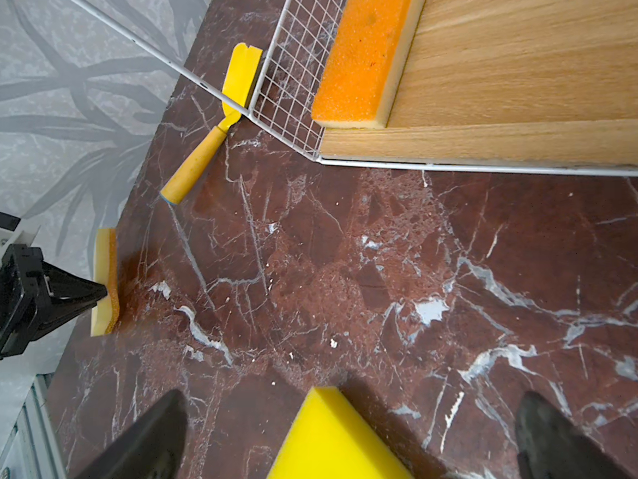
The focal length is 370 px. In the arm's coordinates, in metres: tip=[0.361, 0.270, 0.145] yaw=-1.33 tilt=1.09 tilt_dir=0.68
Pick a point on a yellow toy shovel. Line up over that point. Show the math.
Yellow toy shovel: pixel (238, 86)
Where the gripper would land: (506, 399)
Gap right in the image ≈ -0.250 m
Gap up in the image ≈ 0.317 m
Image right, in the arm's axes = (cos(yaw), sin(yaw)) = (cos(-1.33), sin(-1.33)) = (0.238, -0.971)
Image up, in the arm's axes = (-sin(yaw), cos(yaw)) = (0.971, 0.238)
Move = gap right × image right + gap up × image up = -0.250 × (0.238, -0.971) + 0.317 × (0.971, 0.238) = (0.248, 0.318) m
Goal = tip + move = (0.361, 0.270) + (0.248, 0.318) = (0.609, 0.588) m
Length of the move = √(0.248² + 0.318²) = 0.403 m
Lined up already (within 0.02 m)? 0.403 ≥ 0.02, so no
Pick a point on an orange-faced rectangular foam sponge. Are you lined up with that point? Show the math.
Orange-faced rectangular foam sponge: pixel (383, 9)
Where the gripper would land: (506, 399)
Gap right in the image ≈ -0.033 m
Gap up in the image ≈ 0.260 m
Image right, in the arm's axes = (cos(yaw), sin(yaw)) = (cos(-1.33), sin(-1.33)) = (0.238, -0.971)
Image up, in the arm's axes = (-sin(yaw), cos(yaw)) = (0.971, 0.238)
Move = gap right × image right + gap up × image up = -0.033 × (0.238, -0.971) + 0.260 × (0.971, 0.238) = (0.245, 0.094) m
Goal = tip + move = (0.361, 0.270) + (0.245, 0.094) = (0.606, 0.364) m
Length of the move = √(0.245² + 0.094²) = 0.262 m
Lined up (within 0.02 m)? 0.262 ≥ 0.02, so no
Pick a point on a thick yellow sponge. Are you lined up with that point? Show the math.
Thick yellow sponge: pixel (336, 477)
Where the gripper would land: (506, 399)
Gap right in the image ≈ -0.091 m
Gap up in the image ≈ -0.036 m
Image right, in the arm's axes = (cos(yaw), sin(yaw)) = (cos(-1.33), sin(-1.33)) = (0.238, -0.971)
Image up, in the arm's axes = (-sin(yaw), cos(yaw)) = (0.971, 0.238)
Move = gap right × image right + gap up × image up = -0.091 × (0.238, -0.971) + (-0.036) × (0.971, 0.238) = (-0.057, 0.080) m
Goal = tip + move = (0.361, 0.270) + (-0.057, 0.080) = (0.304, 0.350) m
Length of the move = √((-0.057)² + 0.080²) = 0.098 m
Lined up (within 0.02 m)? 0.098 ≥ 0.02, so no
